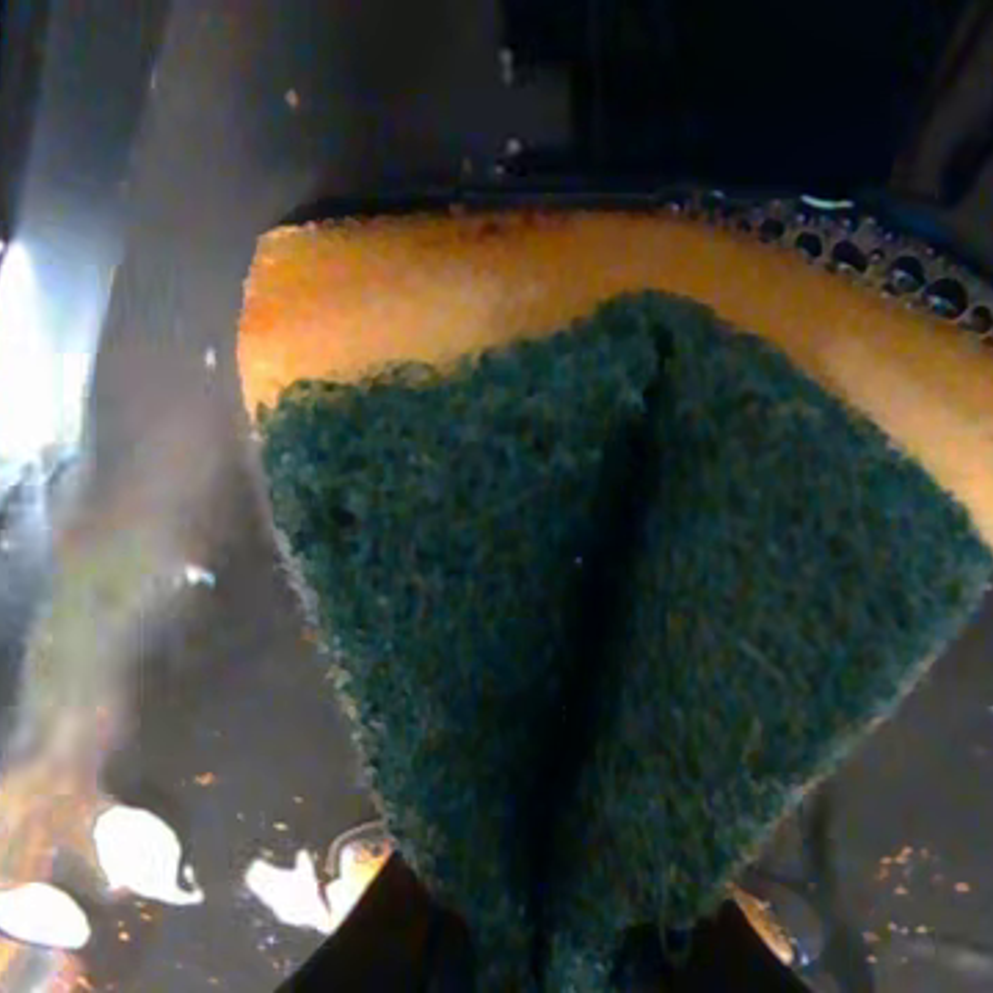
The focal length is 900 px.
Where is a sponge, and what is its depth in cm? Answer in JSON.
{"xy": [542, 511], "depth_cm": 6.5}
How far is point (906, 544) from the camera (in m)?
0.060
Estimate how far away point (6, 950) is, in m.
0.131
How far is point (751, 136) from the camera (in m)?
0.069
